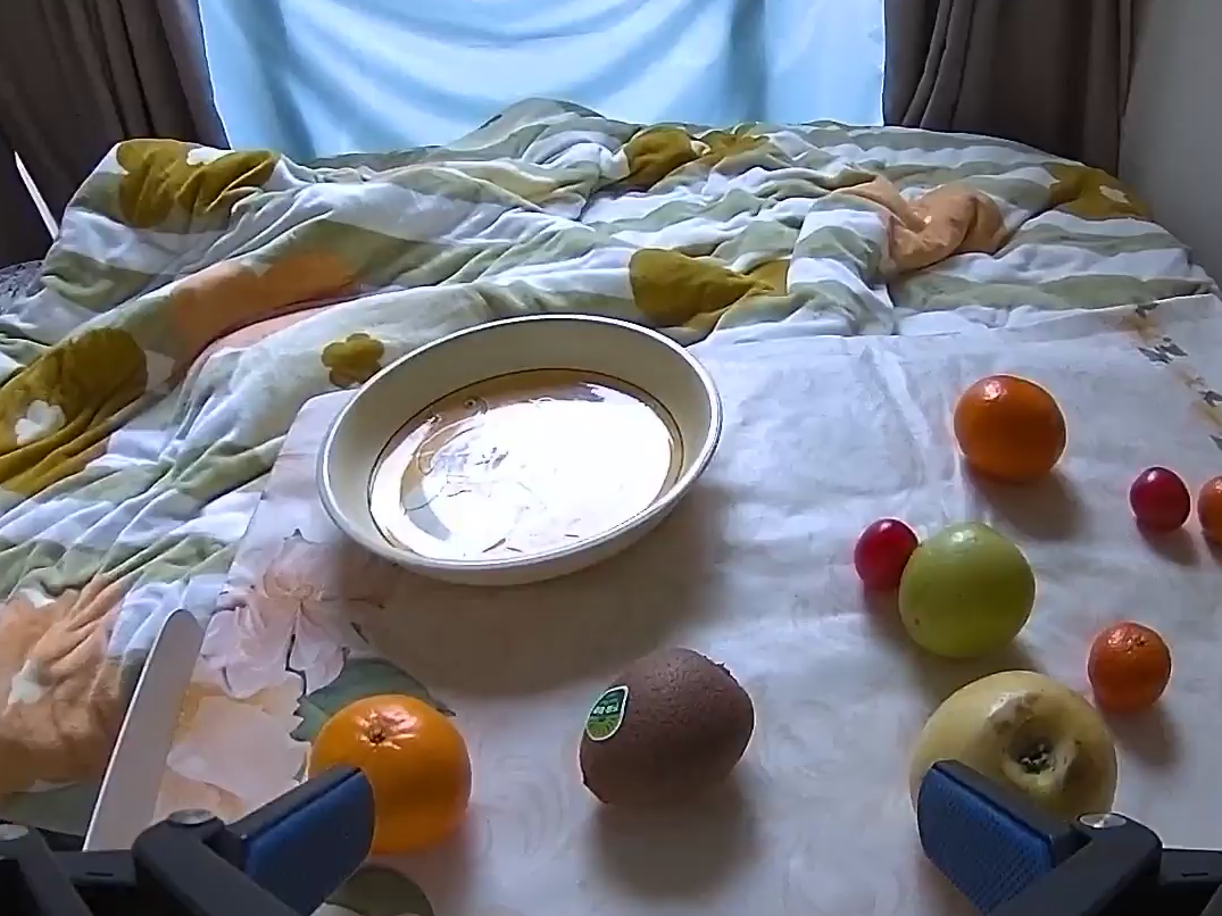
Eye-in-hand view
### Give an estimate of the distance between the bright orange located at column 407, row 750 and the plate located at column 521, row 448.
7.9 in.

### i wonder if the kiwi is wider than 1.1 in
Yes.

### Of the bright orange located at column 407, row 750 and the plate, which one is farther from the camera?
The plate.

